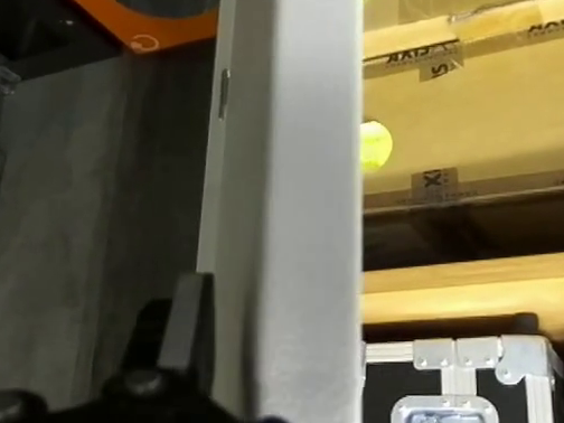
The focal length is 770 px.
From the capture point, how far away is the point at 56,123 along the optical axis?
1.42 metres

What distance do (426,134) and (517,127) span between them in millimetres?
96

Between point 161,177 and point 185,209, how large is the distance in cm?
8.2

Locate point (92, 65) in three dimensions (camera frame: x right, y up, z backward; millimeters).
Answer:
(-357, 275, -1433)

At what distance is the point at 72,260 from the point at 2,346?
187 millimetres

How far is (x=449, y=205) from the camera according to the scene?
80.2cm

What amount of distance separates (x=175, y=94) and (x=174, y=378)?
1.25 metres

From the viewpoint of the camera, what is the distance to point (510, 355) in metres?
0.75

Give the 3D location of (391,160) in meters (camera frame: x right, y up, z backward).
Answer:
(0.120, 0.057, -0.850)

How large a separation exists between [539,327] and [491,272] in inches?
4.22

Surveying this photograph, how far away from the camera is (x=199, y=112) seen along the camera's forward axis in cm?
129.4

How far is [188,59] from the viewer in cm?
134.5

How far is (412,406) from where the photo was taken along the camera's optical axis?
76.9cm

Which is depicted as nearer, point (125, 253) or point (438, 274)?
point (438, 274)

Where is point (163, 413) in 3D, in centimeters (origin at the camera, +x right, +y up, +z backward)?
(-1.6, -2.8, -10.6)

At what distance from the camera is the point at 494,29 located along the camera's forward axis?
83.7 cm

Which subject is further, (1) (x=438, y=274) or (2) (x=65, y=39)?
(2) (x=65, y=39)

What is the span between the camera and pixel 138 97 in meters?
1.36

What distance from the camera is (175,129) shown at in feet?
4.27

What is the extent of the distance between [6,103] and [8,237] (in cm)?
29.5
